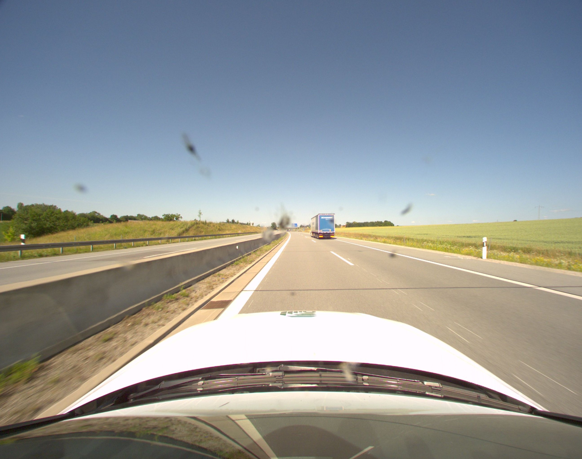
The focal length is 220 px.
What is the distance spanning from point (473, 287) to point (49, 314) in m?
8.08

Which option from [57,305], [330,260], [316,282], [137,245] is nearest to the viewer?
[57,305]

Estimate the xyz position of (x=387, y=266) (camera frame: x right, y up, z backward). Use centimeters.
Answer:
(374, -151, -879)

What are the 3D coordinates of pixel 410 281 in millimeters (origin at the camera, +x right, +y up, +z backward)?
(3327, -1505, -6267)

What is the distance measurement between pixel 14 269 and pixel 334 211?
29759 mm

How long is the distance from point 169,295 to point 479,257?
13467 mm

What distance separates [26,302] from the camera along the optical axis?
2.53 m

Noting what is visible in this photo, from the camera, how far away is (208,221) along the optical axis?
191ft

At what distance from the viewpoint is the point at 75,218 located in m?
51.1

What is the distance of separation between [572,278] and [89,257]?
20.7m

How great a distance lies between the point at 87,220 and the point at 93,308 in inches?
2958

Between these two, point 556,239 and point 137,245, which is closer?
point 137,245

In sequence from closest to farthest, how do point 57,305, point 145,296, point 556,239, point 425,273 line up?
point 57,305 < point 145,296 < point 425,273 < point 556,239

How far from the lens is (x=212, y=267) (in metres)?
7.54

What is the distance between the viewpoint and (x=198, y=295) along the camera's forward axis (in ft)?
16.4

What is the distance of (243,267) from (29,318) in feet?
21.3

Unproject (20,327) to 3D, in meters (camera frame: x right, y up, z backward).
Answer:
(-3.07, -1.09, -2.43)

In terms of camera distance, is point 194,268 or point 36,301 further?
point 194,268

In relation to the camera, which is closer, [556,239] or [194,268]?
[194,268]

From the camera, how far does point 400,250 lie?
15.5 m

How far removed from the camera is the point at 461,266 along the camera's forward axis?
27.6 feet

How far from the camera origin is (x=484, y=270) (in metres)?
7.63

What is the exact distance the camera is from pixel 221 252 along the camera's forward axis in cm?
884
